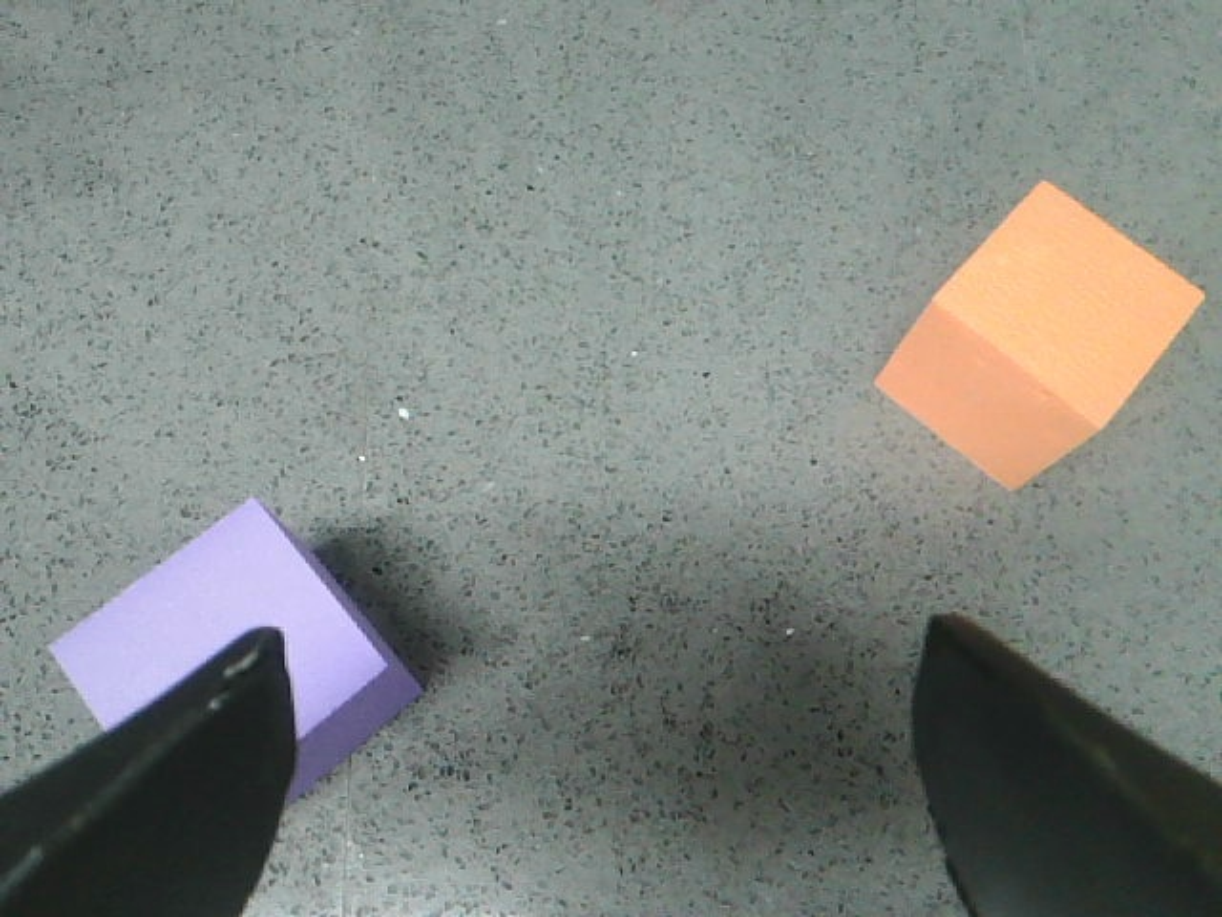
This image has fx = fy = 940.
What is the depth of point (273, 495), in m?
0.314
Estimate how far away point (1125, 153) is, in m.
0.377
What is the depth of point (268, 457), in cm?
31.9
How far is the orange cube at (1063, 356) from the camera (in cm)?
26.6
